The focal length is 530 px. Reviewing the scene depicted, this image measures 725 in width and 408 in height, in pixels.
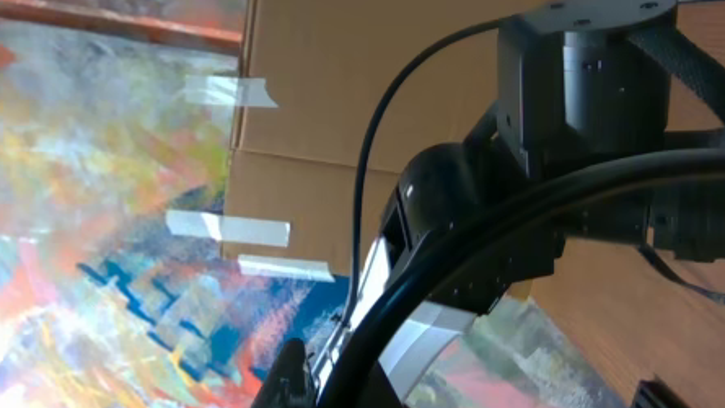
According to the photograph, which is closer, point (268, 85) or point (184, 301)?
point (268, 85)

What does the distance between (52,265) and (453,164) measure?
0.915 meters

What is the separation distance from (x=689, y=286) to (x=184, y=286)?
0.803 m

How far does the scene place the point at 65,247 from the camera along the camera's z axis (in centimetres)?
94.0

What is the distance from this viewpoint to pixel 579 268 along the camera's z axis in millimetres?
912

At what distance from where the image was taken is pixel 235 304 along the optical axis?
1021 mm

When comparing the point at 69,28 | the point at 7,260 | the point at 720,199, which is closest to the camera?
the point at 720,199

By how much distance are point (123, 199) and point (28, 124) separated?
0.207m

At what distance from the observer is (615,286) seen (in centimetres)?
81.9

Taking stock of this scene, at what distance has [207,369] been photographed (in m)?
1.060

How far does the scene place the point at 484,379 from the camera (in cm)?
114.9

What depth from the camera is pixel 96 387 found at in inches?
40.88

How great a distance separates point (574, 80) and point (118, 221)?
893 mm

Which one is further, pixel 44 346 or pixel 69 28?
pixel 44 346

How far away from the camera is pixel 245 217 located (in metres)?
0.966

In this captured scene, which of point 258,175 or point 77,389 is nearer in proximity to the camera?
point 258,175

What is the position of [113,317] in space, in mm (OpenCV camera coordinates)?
(-487, 221, 996)

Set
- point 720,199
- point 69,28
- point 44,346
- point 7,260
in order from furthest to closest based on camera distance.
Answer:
point 44,346 → point 7,260 → point 69,28 → point 720,199

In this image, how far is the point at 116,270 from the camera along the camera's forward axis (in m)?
0.967

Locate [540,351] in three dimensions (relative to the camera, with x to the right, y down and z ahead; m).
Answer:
(0.361, 0.302, 1.139)

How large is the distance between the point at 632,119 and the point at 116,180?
2.887 feet

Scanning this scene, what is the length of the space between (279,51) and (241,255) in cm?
38.3

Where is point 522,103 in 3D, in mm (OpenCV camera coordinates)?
(71, -45, 244)
